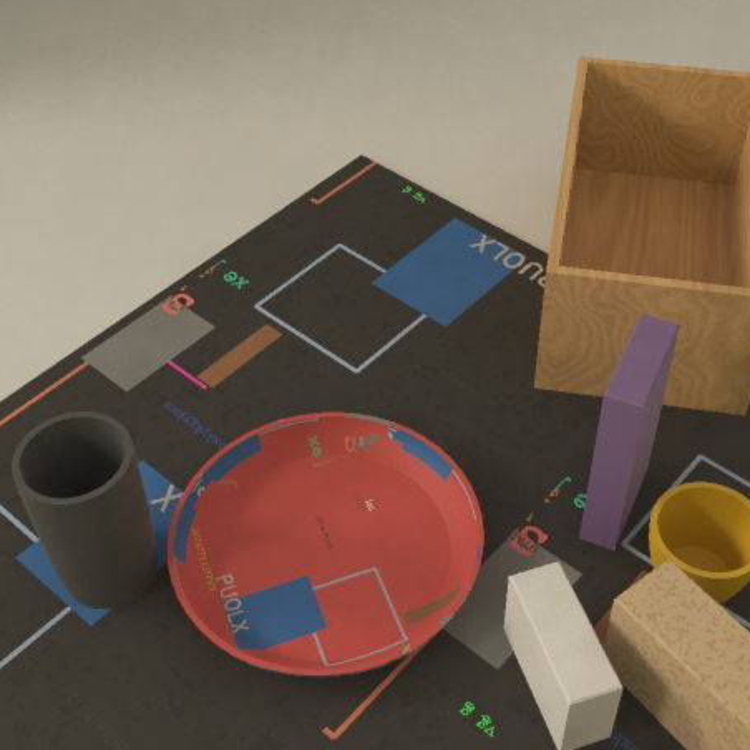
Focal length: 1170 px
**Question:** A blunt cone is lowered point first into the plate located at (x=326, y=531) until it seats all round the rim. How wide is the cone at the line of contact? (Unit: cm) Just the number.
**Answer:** 12.7

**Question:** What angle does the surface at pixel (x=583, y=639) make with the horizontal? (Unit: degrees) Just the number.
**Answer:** 0

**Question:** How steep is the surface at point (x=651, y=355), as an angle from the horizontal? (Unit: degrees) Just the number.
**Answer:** 0

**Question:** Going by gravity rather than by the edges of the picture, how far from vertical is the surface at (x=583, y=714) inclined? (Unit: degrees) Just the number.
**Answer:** 0

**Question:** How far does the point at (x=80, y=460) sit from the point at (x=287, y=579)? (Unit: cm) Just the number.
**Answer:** 9.8

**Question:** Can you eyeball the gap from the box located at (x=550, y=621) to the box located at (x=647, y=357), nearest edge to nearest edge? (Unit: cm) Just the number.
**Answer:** 4.0

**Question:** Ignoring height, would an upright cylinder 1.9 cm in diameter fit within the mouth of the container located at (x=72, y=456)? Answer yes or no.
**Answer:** yes

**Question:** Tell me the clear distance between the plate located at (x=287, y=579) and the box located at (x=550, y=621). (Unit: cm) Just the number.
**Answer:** 1.6

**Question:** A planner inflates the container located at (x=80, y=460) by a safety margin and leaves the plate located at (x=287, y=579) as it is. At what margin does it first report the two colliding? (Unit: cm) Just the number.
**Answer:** 0.6

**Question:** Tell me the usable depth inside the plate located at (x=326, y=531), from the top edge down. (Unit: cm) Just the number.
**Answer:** 1.4

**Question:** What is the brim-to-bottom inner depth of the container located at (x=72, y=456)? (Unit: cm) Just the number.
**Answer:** 7.0

